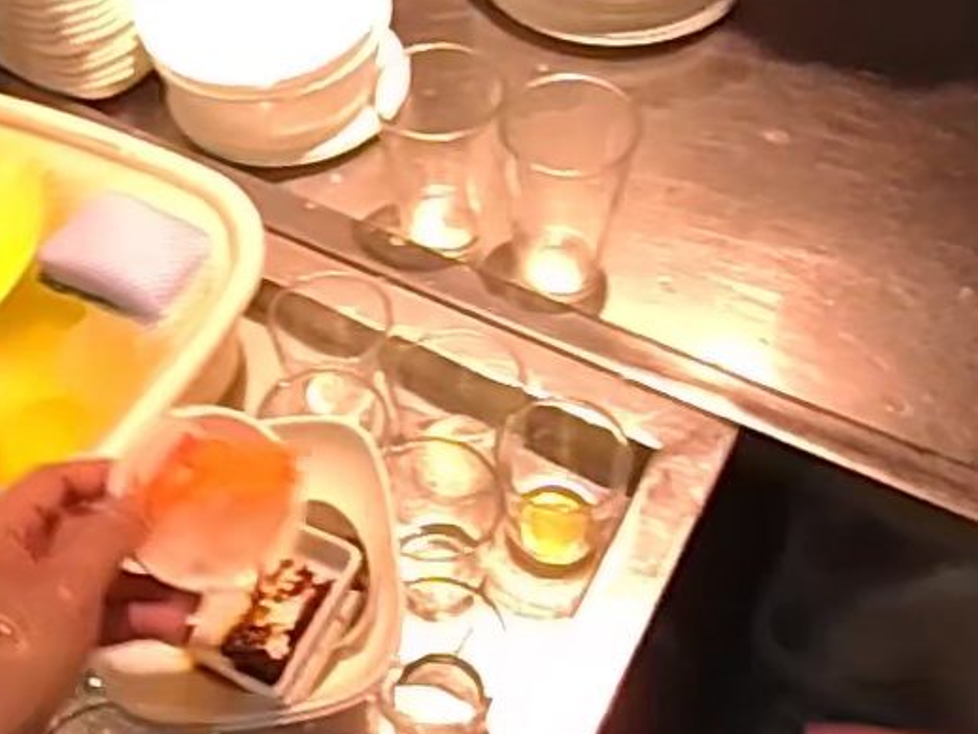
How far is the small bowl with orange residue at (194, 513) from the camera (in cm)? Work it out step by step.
Endpoints: (111, 491), (298, 491)
Physical span ≈ 7.2 cm
Span in pixels = 298 − 111 = 187 px
Focal length ≈ 1100 px
Distance from the camera = focal length × physical span ÷ span in pixels = 1100 × 7.2 ÷ 187 = 42.4 cm
